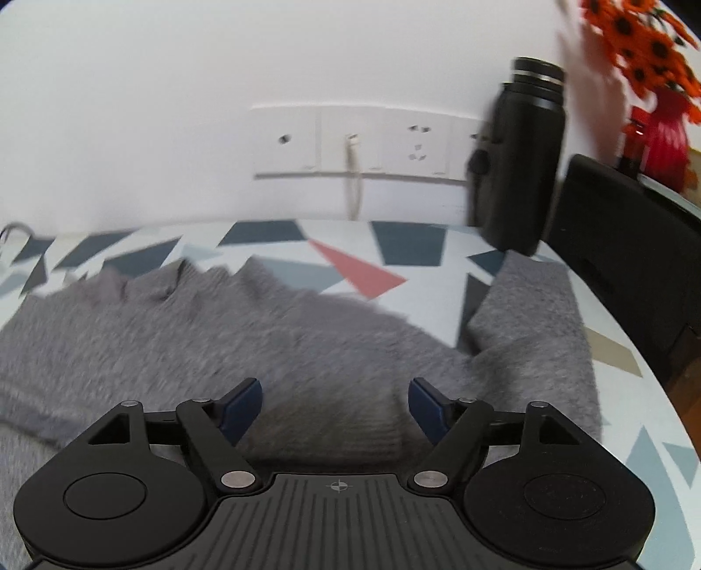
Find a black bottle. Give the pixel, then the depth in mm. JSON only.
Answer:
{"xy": [521, 162], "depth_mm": 310}

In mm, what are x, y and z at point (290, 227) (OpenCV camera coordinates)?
(-57, -95, 409)

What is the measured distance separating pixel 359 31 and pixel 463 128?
0.607ft

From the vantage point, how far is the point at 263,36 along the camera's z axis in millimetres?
293

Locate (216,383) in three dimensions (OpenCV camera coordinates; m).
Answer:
(-0.071, 0.050, 0.183)

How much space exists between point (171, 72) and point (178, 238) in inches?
9.12

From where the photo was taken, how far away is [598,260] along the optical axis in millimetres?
310

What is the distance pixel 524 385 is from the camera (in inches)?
5.96

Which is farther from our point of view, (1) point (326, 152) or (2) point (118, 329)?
(1) point (326, 152)

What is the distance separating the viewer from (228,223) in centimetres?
42.3

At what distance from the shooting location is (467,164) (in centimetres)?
39.1

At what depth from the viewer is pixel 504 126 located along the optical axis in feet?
1.004

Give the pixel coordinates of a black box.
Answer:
(622, 245)

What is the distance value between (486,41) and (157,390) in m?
0.516

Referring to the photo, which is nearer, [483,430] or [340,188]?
[483,430]

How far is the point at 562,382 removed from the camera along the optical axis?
0.150 metres

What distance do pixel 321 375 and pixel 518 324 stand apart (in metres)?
0.161

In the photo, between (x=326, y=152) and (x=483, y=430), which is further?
(x=326, y=152)

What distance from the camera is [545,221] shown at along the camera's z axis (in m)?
0.346
